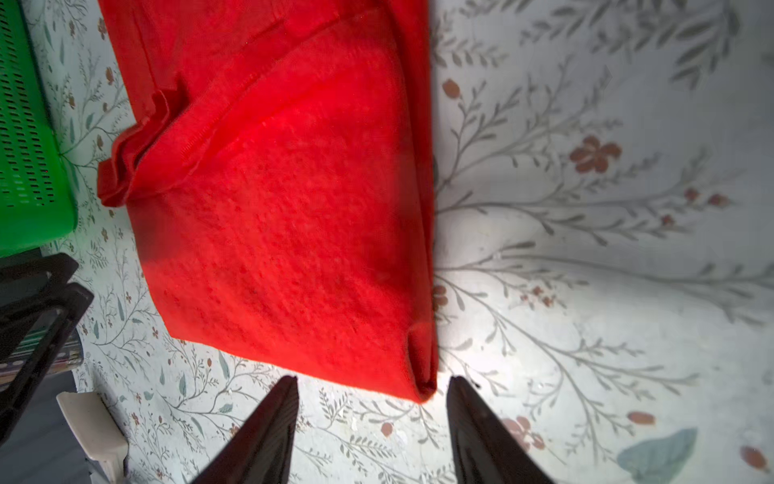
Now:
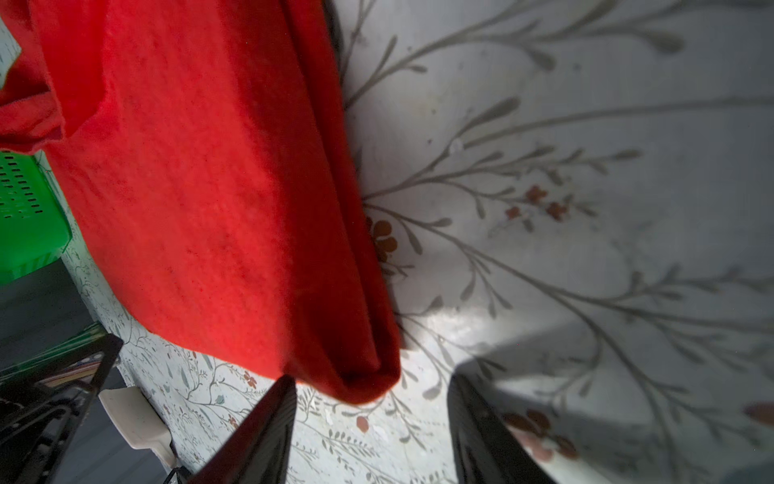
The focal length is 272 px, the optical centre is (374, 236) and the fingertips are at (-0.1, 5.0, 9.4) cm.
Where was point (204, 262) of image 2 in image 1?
[313, 294]
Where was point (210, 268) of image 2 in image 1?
[319, 299]
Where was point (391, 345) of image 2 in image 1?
[433, 367]
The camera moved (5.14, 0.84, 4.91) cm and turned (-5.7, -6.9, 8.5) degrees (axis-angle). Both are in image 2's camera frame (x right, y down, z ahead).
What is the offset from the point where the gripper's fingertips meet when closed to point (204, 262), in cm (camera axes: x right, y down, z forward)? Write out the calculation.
Match in image 1: (313, 294)
Lens distortion: small
Corrected for the turn = (313, 294) rotated by (5.7, 6.9, -8.5) degrees = (354, 271)
Disparity in x = 354 − 204 = 150 px
Pixels from centre = 354 − 374 = -20 px
Depth = (focal length × move right − pixels from centre × move ahead) ÷ disparity = (272 × 5.14 − (-20) × 4.91) ÷ 150 = (1398.08 − (-98.2)) ÷ 150 = 1496.28 ÷ 150 = 10.0 cm
Right of the camera = (x − centre x) × depth ÷ focal length = (204 − 374) × 10.0 ÷ 272 = -6.2 cm
Down from the camera = (y − centre y) × depth ÷ focal length = (262 − 236) × 10.0 ÷ 272 = 1.0 cm
From the fingertips = (right, down, depth) − fingertips = (-6.2, 1.0, 10.0) − (-0.1, 5.0, 9.4) = (-6.1, -4.0, 0.6) cm
Would closing now pinch that exact spot? no
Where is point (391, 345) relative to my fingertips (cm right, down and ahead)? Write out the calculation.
Match in image 1: (433, 367)
Lens distortion: small
Corrected for the turn = (433, 367) rotated by (5.7, 6.9, -8.5) degrees = (482, 327)
Disparity in x = 482 − 391 = 91 px
Pixels from centre = 482 − 374 = 108 px
Depth = (focal length × move right − pixels from centre × move ahead) ÷ disparity = (272 × 5.14 − 108 × 4.91) ÷ 91 = (1398.08 − 530.28) ÷ 91 = 867.8 ÷ 91 = 9.5 cm
Right of the camera ≈ 0.6 cm
Down from the camera ≈ 3.6 cm
From the fingertips = (right, down, depth) − fingertips = (0.6, 3.6, 9.5) − (-0.1, 5.0, 9.4) = (0.7, -1.4, 0.1) cm
Would closing now pinch that exact spot? maybe
